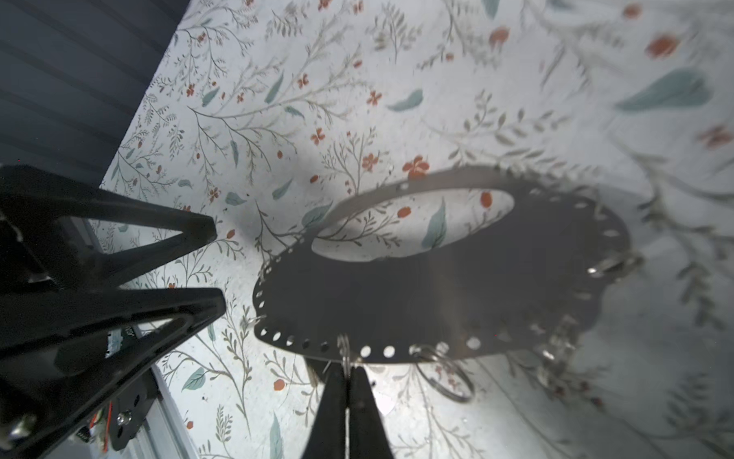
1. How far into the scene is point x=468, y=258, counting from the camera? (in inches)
It's 6.2 in away.
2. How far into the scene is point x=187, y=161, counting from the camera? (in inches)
It's 12.2 in away.
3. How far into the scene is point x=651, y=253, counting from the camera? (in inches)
It's 5.2 in away.
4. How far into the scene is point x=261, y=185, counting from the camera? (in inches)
It's 9.8 in away.
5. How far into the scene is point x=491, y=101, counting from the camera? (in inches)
It's 6.9 in away.
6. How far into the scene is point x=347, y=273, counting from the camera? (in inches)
It's 7.3 in away.
